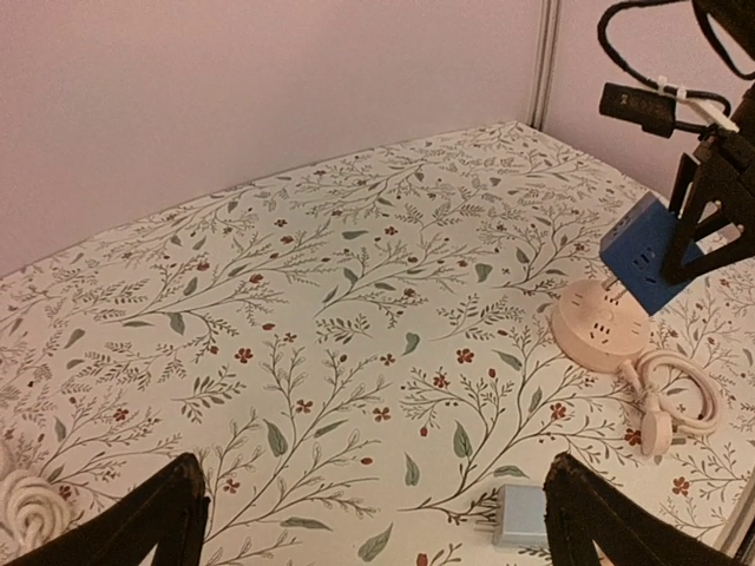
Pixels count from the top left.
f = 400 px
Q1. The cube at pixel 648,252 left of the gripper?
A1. Nope.

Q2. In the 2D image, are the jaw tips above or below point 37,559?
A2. Above.

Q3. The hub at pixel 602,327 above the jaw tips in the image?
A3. Yep.

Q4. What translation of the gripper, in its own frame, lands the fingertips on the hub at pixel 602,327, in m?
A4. Right by 0.209 metres / down by 0.093 metres / forward by 0.218 metres.

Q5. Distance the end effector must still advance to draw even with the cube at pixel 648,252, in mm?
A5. 148 millimetres.

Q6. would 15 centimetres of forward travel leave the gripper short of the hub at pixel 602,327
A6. Yep.

